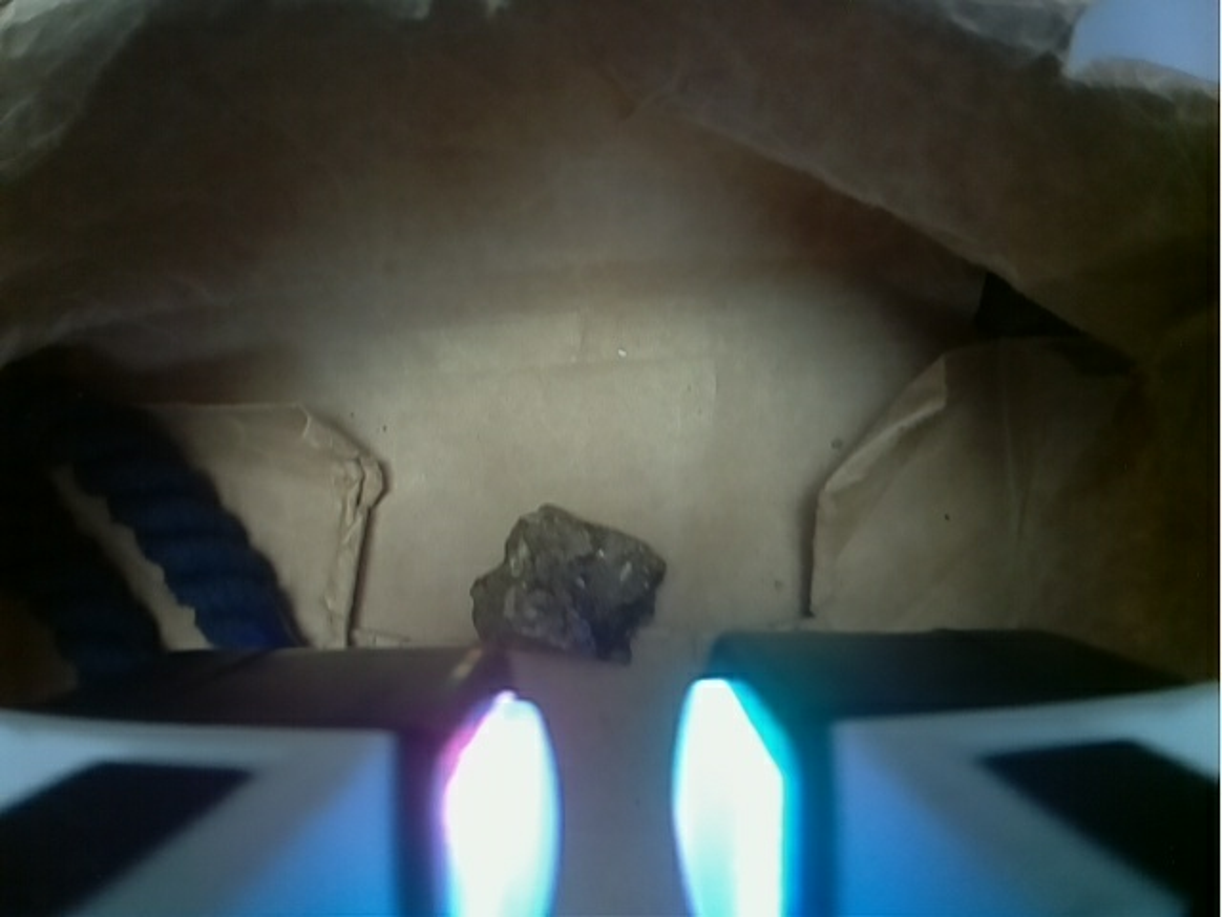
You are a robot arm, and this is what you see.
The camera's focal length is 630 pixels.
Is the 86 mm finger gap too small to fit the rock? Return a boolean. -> False
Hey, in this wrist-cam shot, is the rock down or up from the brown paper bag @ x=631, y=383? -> Down
